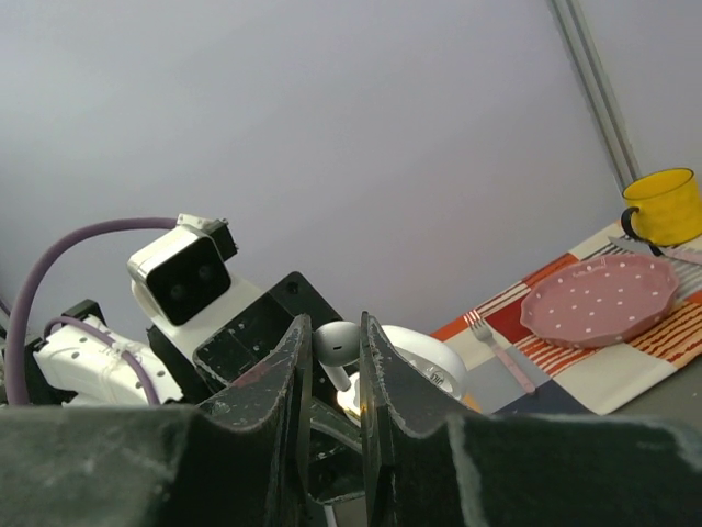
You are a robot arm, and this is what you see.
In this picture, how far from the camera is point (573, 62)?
73.9 cm
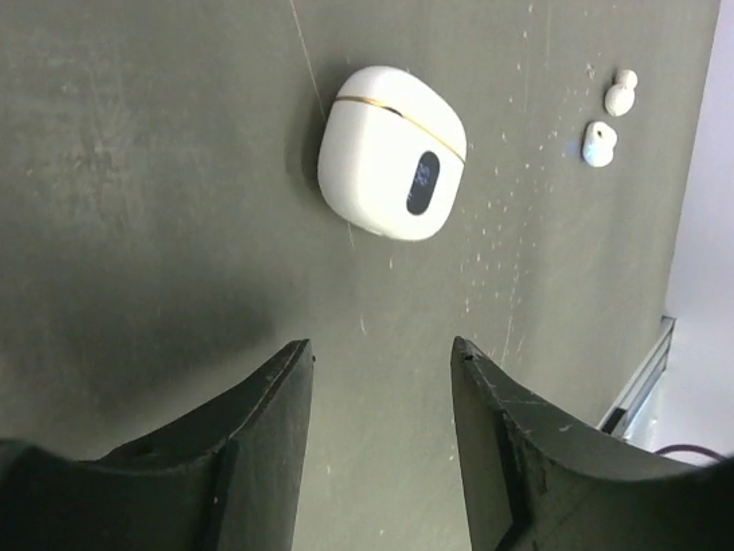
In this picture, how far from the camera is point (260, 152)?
13.7 cm
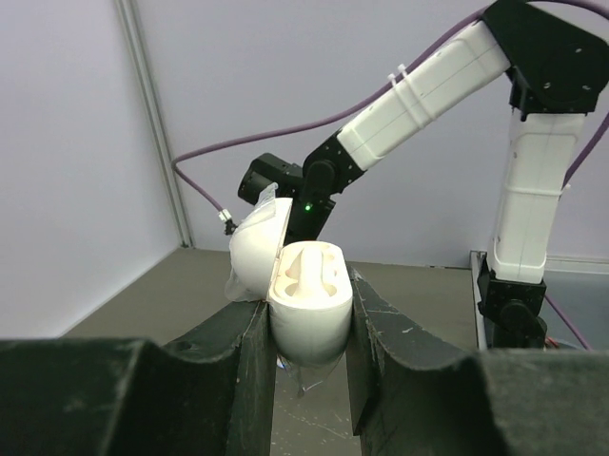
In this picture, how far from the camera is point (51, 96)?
66.7 cm
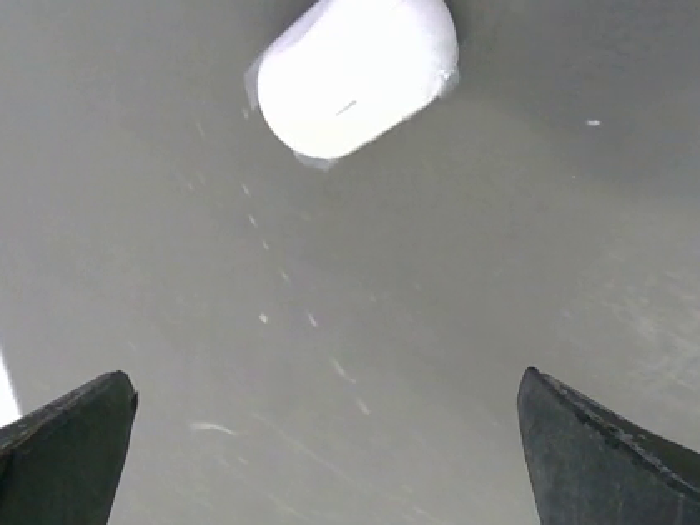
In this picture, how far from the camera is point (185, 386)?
37.2 cm
